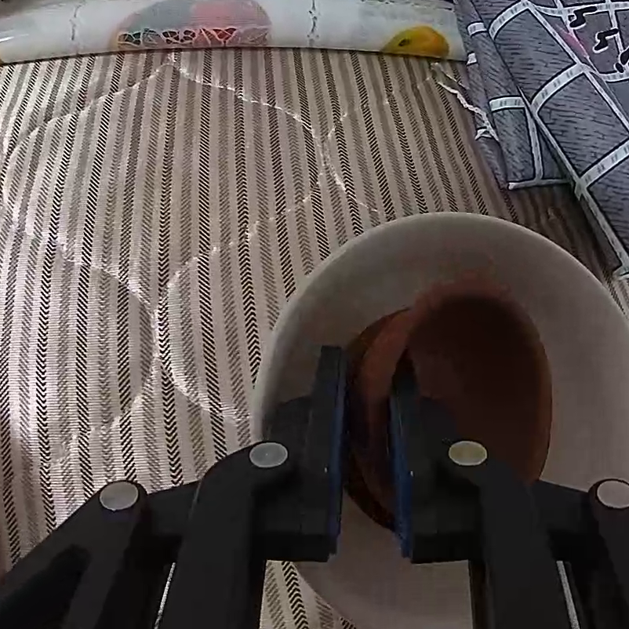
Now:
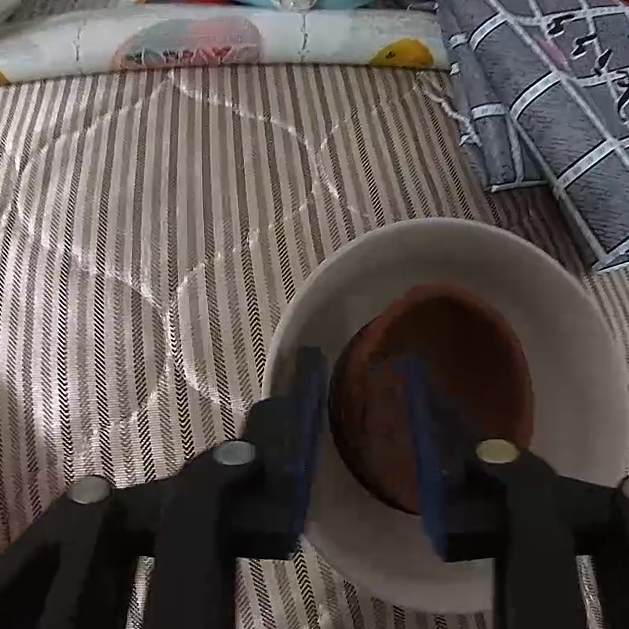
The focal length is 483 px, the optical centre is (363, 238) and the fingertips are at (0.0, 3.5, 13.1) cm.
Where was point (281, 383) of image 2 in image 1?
[291, 384]
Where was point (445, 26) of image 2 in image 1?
[462, 14]
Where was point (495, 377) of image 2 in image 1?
[516, 384]
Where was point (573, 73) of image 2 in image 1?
[596, 67]
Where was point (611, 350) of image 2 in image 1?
out of view
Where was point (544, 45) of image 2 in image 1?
[566, 36]
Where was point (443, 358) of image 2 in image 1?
[457, 367]
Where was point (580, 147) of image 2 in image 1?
[605, 144]
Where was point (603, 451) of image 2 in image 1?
[623, 465]
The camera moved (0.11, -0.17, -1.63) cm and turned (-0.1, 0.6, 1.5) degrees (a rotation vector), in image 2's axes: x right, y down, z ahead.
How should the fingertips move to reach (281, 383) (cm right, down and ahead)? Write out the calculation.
Match in image 1: (291, 384)
Lens distortion: small
With the camera's turn undone = (291, 384) rotated by (0.1, -0.6, -1.5) degrees = (290, 385)
Disparity in x = 290 - 281 = 9 px, too small to triangulate
Depth ≈ 11.8 cm
Right of the camera ≈ -2.1 cm
Down from the camera ≈ 3.7 cm
From the fingertips = (right, down, depth) - fingertips = (-2.1, 3.7, 11.8) - (0.0, 3.5, 13.1) = (-2.1, 0.2, -1.3) cm
Between the fingers? maybe
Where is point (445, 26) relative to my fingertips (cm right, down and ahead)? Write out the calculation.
Match in image 1: (462, 14)
Lens distortion: too large to triangulate
Depth ≈ 25.0 cm
Right of the camera ≈ 4.6 cm
Down from the camera ≈ -12.0 cm
From the fingertips = (right, down, depth) - fingertips = (4.6, -12.0, 25.0) - (0.0, 3.5, 13.1) = (4.6, -15.5, 11.9) cm
Between the fingers? no
